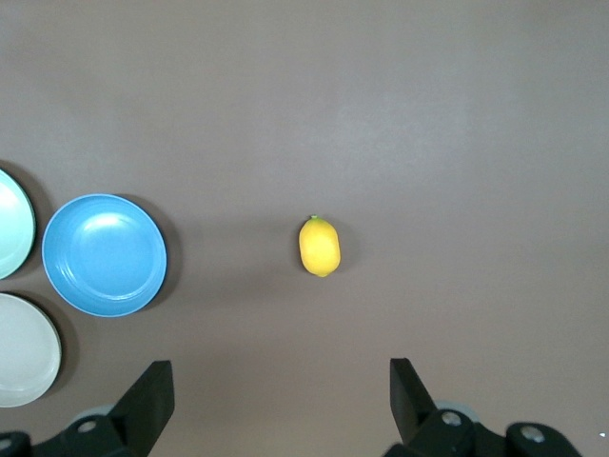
What forward distance along the gripper's axis separates the fingertips from the lemon?
Answer:
0.365m
Should the TCP slide left or right to align with the lemon?
Answer:
Right
